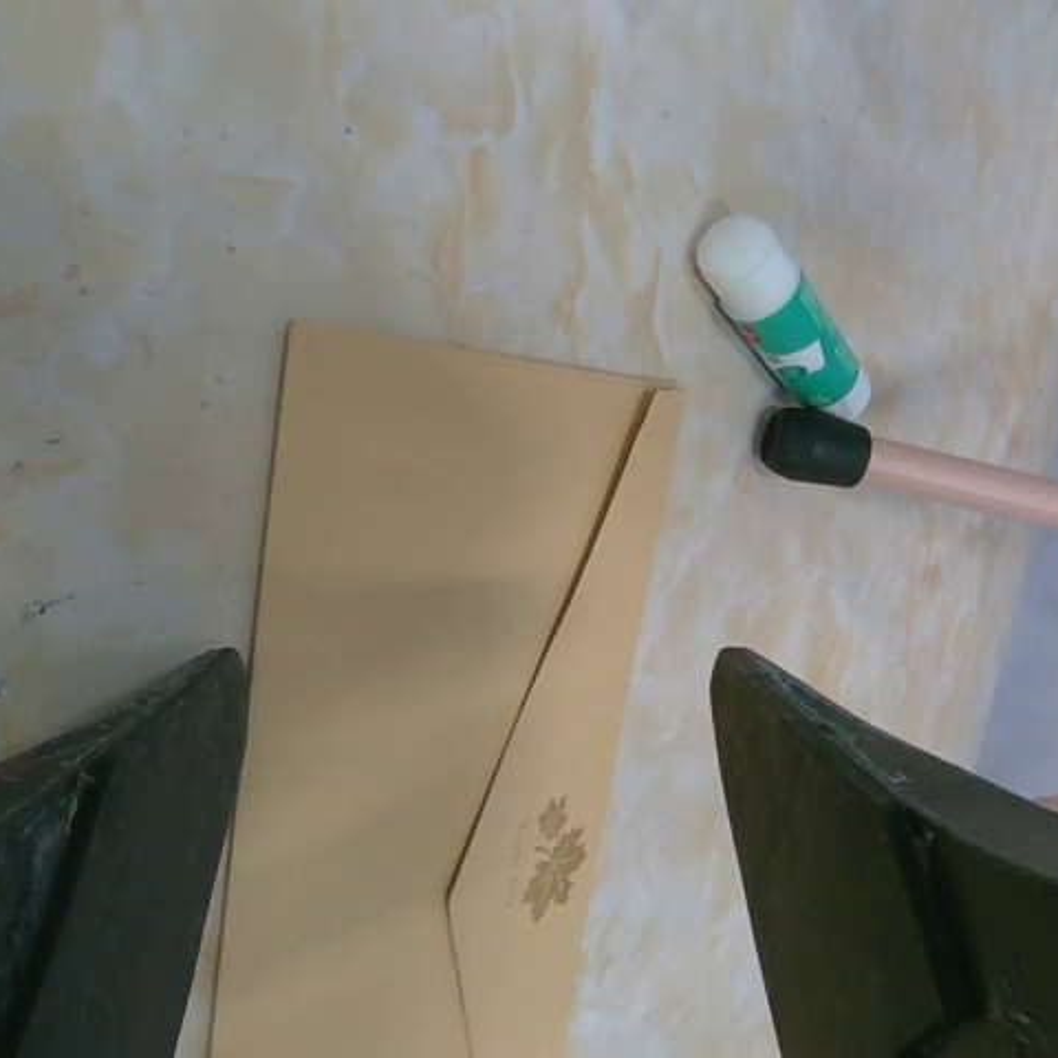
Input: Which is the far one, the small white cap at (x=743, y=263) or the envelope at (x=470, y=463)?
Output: The small white cap.
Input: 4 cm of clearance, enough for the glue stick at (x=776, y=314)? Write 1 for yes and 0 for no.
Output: 1
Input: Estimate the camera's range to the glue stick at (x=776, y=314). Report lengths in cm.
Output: ~22.1 cm.
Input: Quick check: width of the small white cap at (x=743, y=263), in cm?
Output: ~1.6 cm.
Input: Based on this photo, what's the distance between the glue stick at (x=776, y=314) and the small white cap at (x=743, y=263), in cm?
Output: ~1.6 cm.
